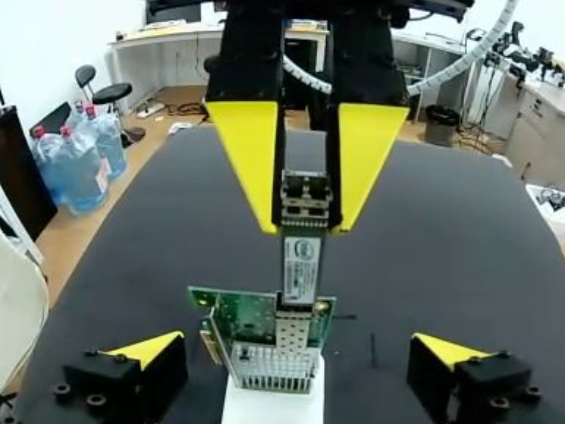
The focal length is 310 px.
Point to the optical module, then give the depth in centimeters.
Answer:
[305, 201], 9.9 centimeters

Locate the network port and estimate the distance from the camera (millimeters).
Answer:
(295, 327), 138 millimeters

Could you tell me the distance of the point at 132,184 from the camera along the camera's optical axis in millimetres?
443

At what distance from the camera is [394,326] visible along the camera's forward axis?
0.900 feet

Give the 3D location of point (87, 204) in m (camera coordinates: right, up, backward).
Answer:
(-1.122, 0.053, -1.522)

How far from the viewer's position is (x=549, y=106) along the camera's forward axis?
46.27 inches

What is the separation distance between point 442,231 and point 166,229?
360mm

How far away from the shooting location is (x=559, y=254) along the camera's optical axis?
332mm

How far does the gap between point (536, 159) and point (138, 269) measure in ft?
6.537

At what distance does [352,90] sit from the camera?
0.099m

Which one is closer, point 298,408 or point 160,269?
point 298,408

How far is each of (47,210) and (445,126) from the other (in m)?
2.702

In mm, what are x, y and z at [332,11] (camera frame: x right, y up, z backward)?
(19, 82, -105)

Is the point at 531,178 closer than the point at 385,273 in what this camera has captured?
No

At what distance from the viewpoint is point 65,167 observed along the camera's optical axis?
1358 millimetres

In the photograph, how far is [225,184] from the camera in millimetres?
441

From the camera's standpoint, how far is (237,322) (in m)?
0.147

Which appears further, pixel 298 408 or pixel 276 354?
pixel 298 408

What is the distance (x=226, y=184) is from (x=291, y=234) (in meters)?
0.351
